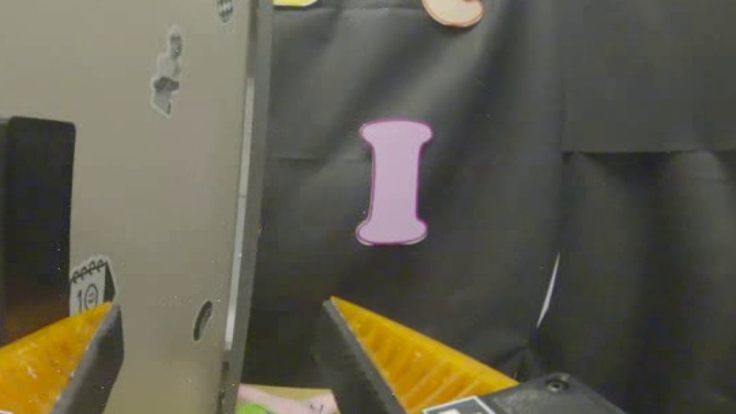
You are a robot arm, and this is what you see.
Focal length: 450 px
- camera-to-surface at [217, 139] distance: 33.9 cm
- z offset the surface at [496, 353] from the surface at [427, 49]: 15.4 cm
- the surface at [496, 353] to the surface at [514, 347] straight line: 5.0 cm
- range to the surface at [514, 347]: 108.7 cm
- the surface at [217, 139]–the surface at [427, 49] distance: 72.6 cm
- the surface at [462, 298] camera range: 104.2 cm
